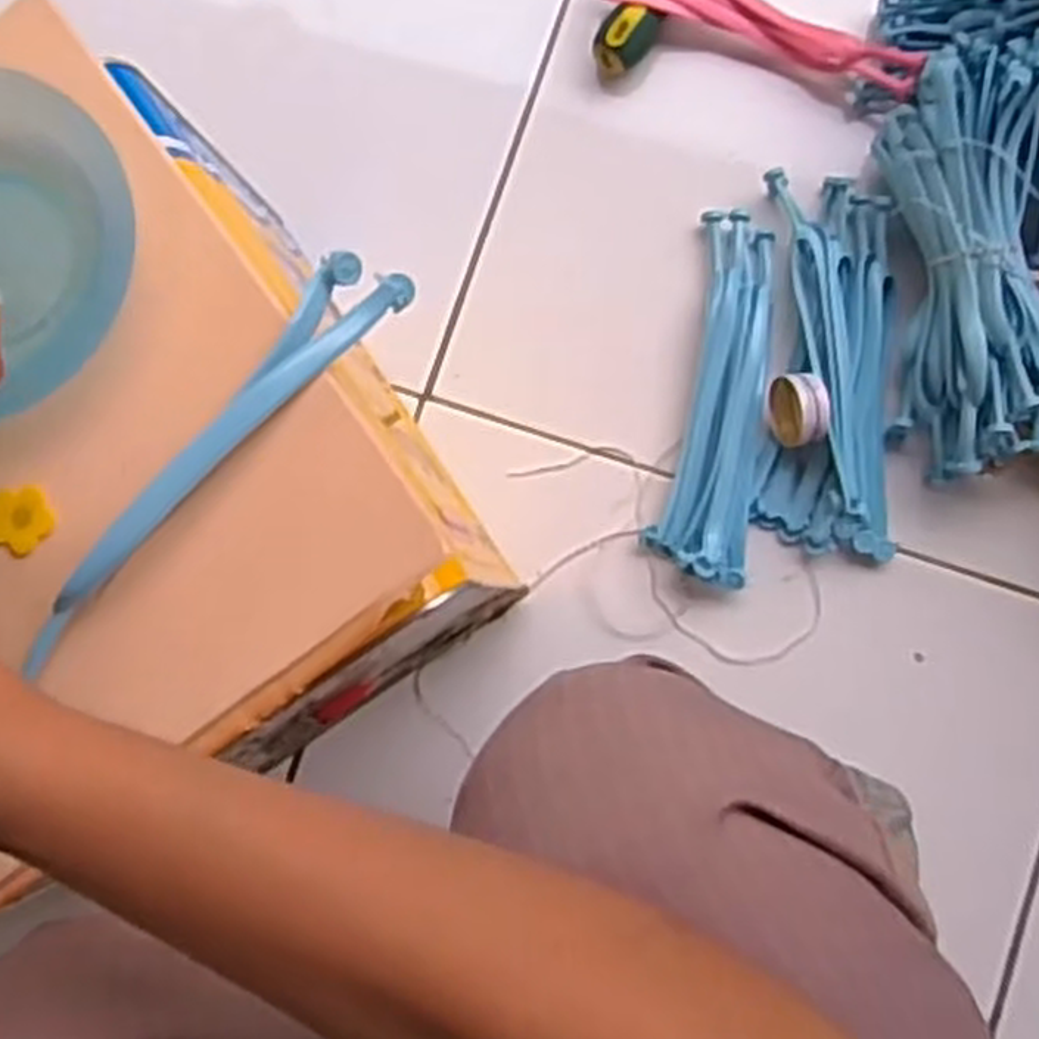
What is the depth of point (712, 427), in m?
0.638
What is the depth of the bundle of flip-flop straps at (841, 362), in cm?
64.1
